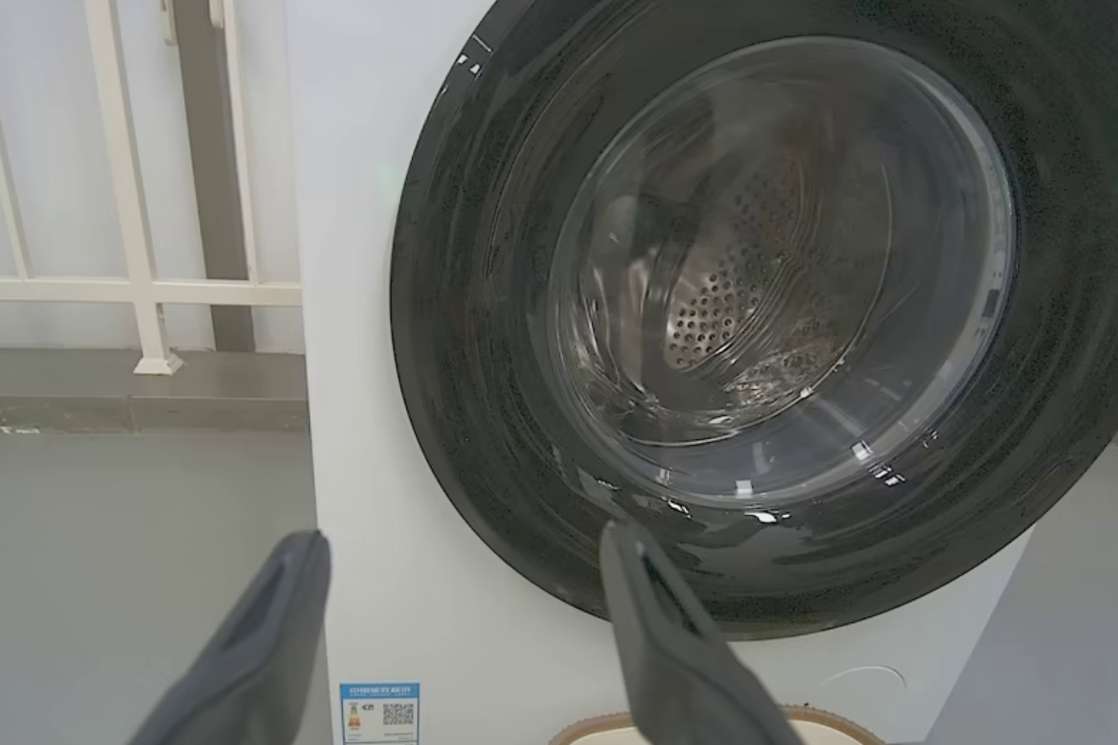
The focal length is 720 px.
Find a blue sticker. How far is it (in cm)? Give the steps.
Position in the image: (382, 719)
Edges: (339, 727), (419, 727)
Apparent span = 419 - 339 = 80 px
Physical span: about 6.4 cm
Depth = focal length * physical span / apparent span = 720 * 6.4 / 80 = 57.6 cm
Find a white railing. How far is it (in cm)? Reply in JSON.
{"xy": [140, 290], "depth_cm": 113.3}
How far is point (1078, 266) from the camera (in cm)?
39.8
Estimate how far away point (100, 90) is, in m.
0.96
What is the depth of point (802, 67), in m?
0.38
